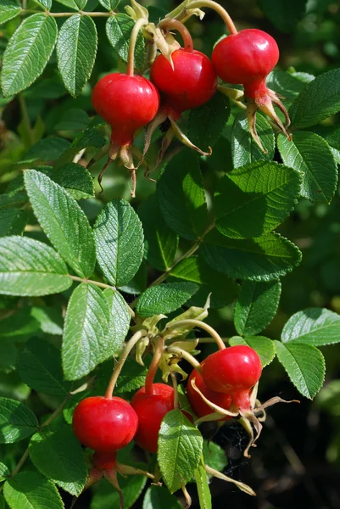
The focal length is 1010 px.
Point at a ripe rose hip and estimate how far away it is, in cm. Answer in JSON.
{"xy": [104, 423], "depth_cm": 33.9}
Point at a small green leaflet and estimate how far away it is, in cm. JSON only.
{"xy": [62, 221], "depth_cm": 34.2}
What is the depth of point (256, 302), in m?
0.413
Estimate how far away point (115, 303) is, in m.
0.353
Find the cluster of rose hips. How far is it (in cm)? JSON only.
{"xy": [186, 89], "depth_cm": 36.2}
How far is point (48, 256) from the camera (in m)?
0.331
